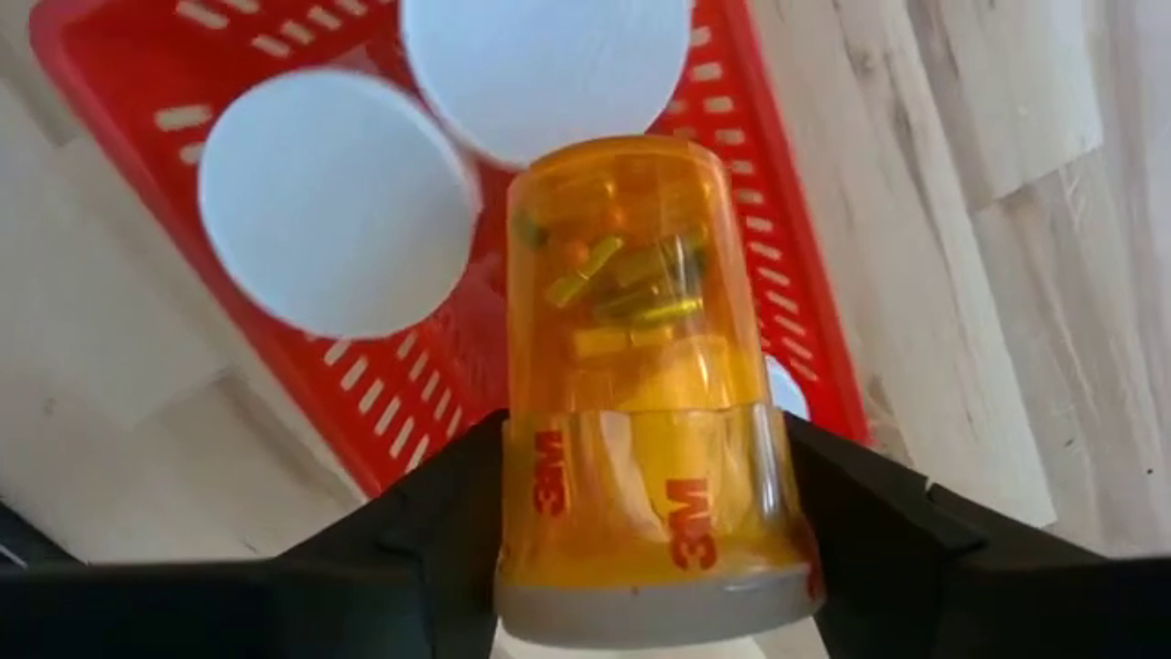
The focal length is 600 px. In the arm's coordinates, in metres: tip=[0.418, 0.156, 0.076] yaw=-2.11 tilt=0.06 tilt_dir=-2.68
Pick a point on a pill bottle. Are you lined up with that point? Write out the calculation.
Pill bottle: pixel (639, 403)
Going straight down, the gripper lands at: (652, 432)
Gap right in the image: about -0.007 m
Gap up in the image: about 0.021 m
Image right, in the arm's axes = (cos(yaw), sin(yaw)) = (cos(-2.11), sin(-2.11)) = (-0.513, -0.858)
Image up, in the arm's axes = (-sin(yaw), cos(yaw)) = (0.858, -0.513)
Move = gap right * image right + gap up * image up = -0.007 * (-0.513, -0.858) + 0.021 * (0.858, -0.513) = (0.022, -0.005) m
Target = tip + move = (0.418, 0.156) + (0.022, -0.005) = (0.440, 0.151) m
Length of the move = sqrt(0.022^2 + (-0.005)^2) = 0.023 m
Lined up (within 0.02 m)? 0.023 >= 0.02, so no
